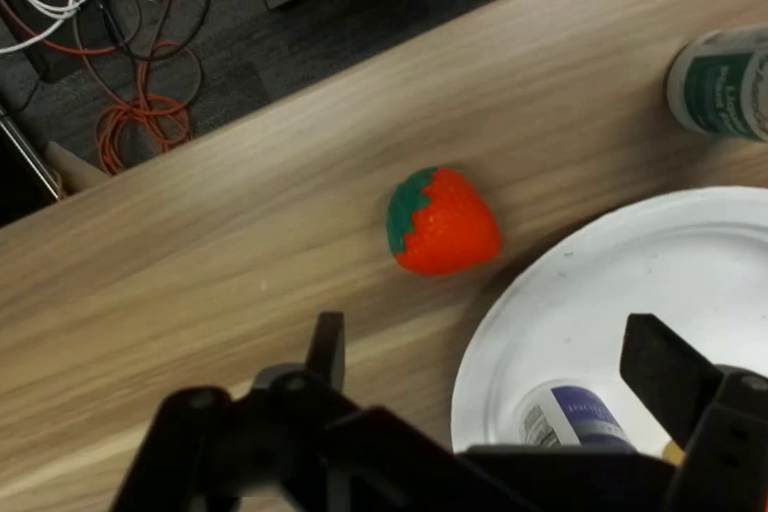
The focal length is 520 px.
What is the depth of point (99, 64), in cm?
124.4
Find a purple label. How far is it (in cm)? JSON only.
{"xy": [572, 415], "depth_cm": 23.8}
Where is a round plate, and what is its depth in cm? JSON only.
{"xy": [556, 298], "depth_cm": 24.5}
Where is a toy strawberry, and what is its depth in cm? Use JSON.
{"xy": [449, 225], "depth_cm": 20.4}
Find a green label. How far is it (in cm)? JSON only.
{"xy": [723, 89], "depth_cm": 18.7}
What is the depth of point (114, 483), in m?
0.29
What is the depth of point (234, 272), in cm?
25.4
